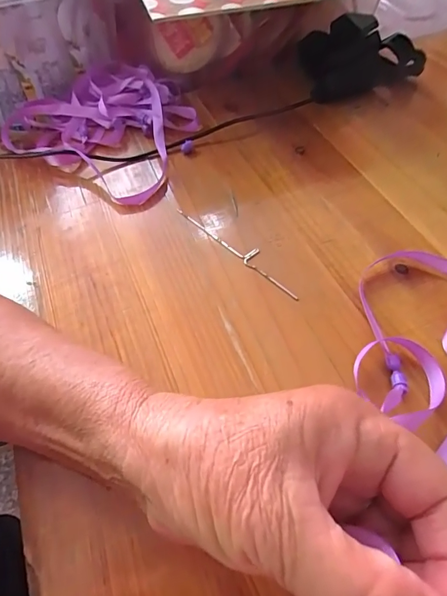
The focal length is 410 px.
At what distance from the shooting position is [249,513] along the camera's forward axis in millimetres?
116

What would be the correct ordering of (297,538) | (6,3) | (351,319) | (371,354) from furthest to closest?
(6,3) → (351,319) → (371,354) → (297,538)

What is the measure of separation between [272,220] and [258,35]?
0.27 meters

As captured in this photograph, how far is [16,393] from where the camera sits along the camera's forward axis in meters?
0.18

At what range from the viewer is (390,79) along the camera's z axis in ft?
1.44

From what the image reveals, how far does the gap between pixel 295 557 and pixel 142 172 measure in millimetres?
321

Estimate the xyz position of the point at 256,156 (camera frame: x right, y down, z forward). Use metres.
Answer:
(0.030, -0.128, 0.367)

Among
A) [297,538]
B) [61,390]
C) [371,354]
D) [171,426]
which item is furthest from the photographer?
[371,354]

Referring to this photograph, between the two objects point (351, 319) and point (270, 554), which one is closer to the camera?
point (270, 554)

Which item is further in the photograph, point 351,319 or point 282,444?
point 351,319

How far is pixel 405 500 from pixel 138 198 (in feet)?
0.92

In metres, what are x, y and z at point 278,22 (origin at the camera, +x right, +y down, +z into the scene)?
(0.062, -0.310, 0.456)

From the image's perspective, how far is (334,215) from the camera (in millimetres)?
320

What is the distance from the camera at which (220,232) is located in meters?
0.31

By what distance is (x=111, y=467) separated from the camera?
0.505ft

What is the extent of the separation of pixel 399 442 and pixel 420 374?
0.12 metres

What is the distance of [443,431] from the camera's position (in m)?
0.22

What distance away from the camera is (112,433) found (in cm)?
15.2

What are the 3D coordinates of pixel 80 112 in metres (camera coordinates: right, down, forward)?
(-0.137, -0.178, 0.389)

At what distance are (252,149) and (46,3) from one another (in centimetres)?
22.6

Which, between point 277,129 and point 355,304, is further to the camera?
point 277,129

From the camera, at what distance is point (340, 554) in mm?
111

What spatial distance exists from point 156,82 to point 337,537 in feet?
1.39
